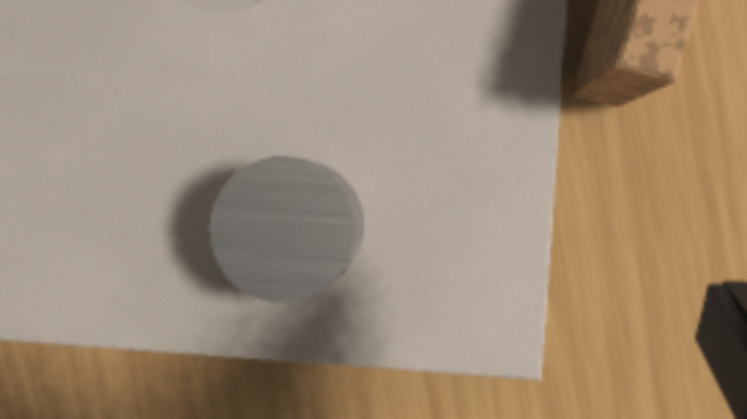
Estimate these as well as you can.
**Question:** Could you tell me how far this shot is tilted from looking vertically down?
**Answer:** approximately 4°

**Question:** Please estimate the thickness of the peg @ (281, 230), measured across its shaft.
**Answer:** approximately 1 inch

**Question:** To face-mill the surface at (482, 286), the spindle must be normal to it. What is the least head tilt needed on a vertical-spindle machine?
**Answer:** approximately 0°

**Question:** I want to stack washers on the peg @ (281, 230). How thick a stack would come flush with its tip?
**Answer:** approximately 1 inch

